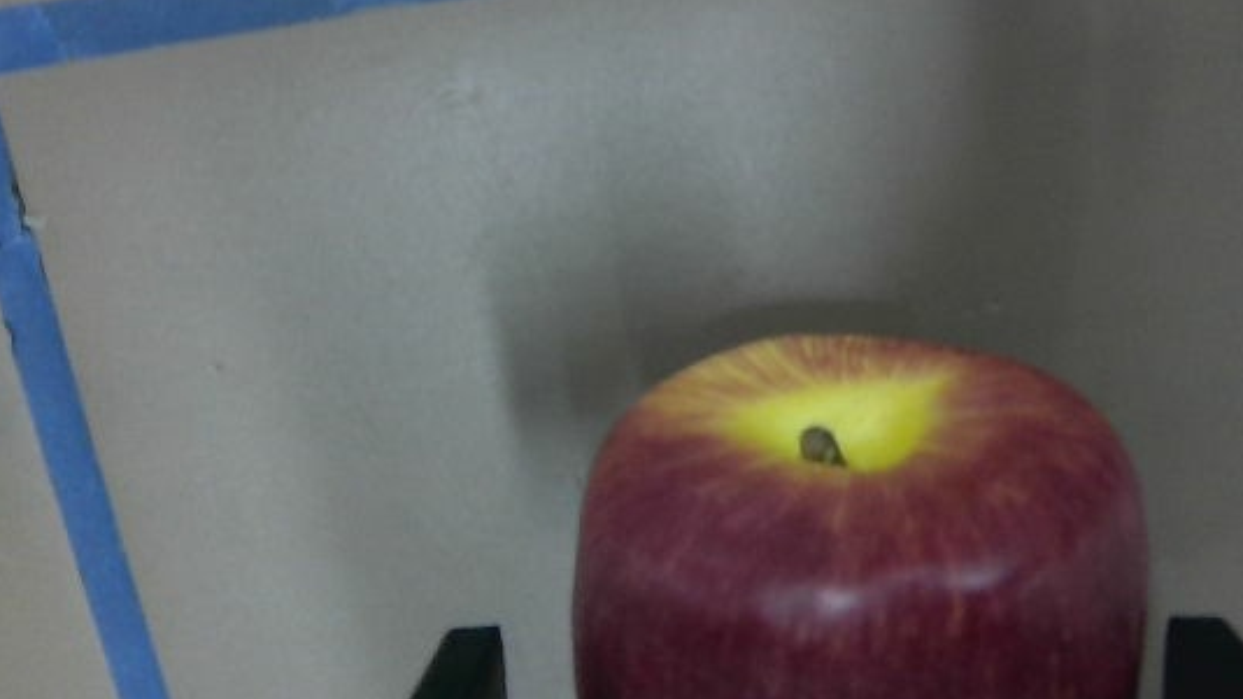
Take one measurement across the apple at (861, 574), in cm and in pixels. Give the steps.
Real size ~ 6.9 cm
Endpoints: (576, 574), (1146, 574)
Size in the image = 1146 - 576 = 570 px
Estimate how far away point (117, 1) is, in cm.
17.1
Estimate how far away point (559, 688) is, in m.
0.20
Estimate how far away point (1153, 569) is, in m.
0.18
